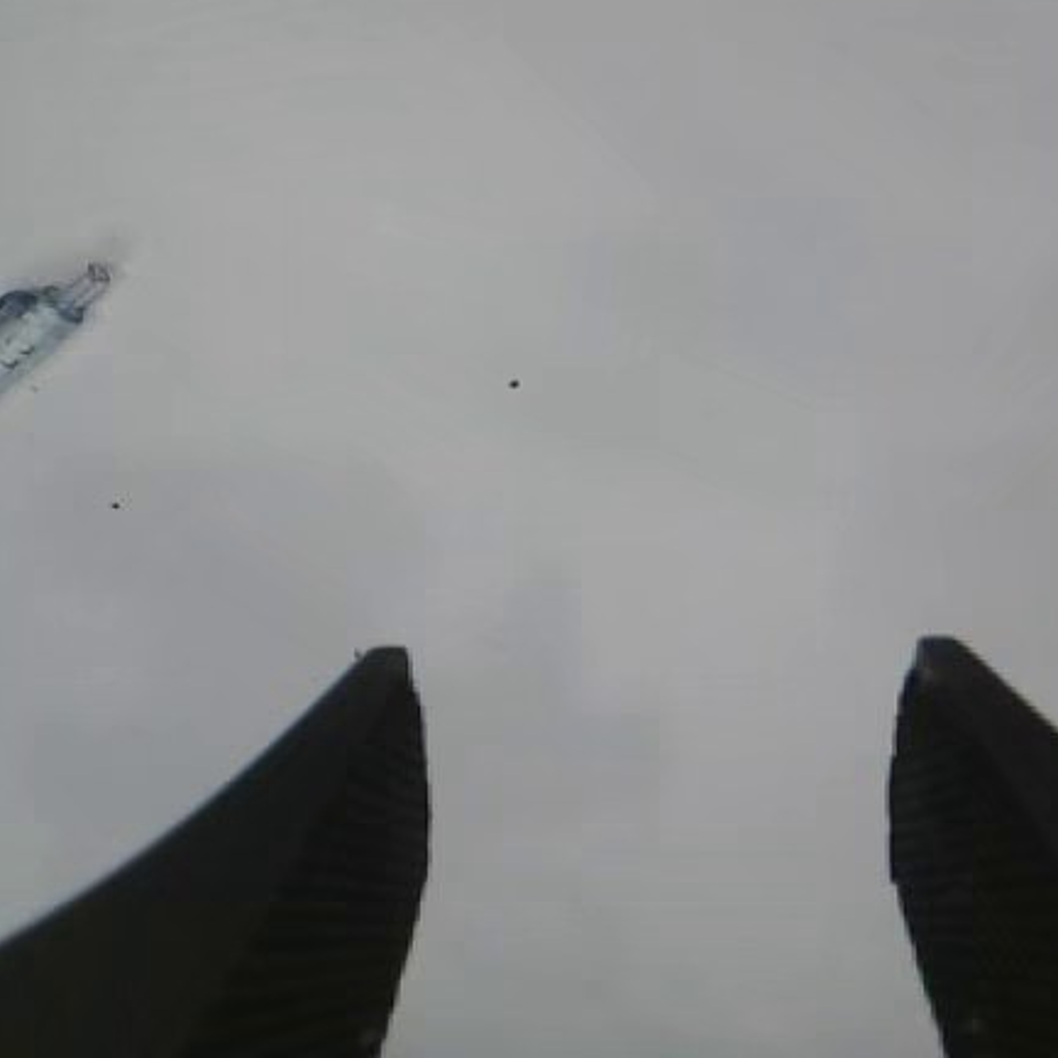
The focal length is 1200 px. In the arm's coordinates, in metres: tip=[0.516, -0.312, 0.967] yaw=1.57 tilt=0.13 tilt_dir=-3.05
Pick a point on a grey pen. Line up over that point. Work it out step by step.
Grey pen: pixel (28, 323)
Going straight down, the gripper lands at: (647, 316)
Offset right in the image ≈ -0.143 m
Offset up in the image ≈ 0.000 m
Image right, in the arm's axes = (cos(yaw), sin(yaw)) = (cos(1.57), sin(1.57)) = (0.001, 1.000)
Image up, in the arm's axes = (-sin(yaw), cos(yaw)) = (-1.000, 0.001)
Move = offset right · image right + offset up · image up = -0.143 · (0.001, 1.000) + 0.000 · (-1.000, 0.001) = (0.000, -0.143) m
Goal = tip + move = (0.516, -0.312) + (0.000, -0.143) = (0.516, -0.455) m
Distance to move = √(0.000² + (-0.143)²) = 0.143 m
Lined up to begin with (within 0.02 m)? 0.143 ≥ 0.02, so no
